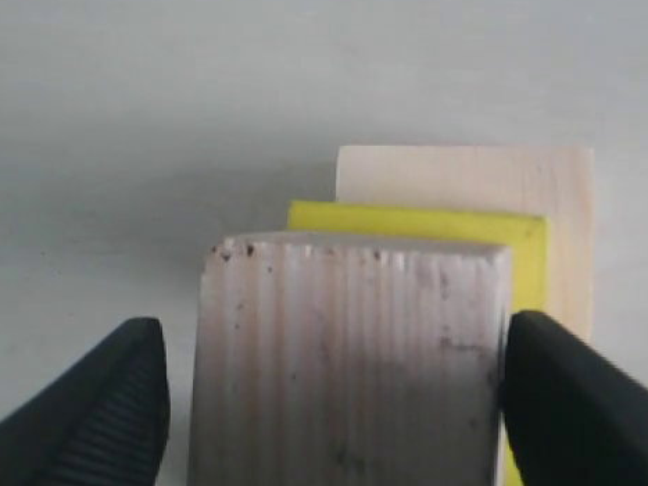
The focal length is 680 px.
### Looking at this photo, what's the depth of the large pale wood cube at pixel 346,415? A rough figure will do.
4 inches

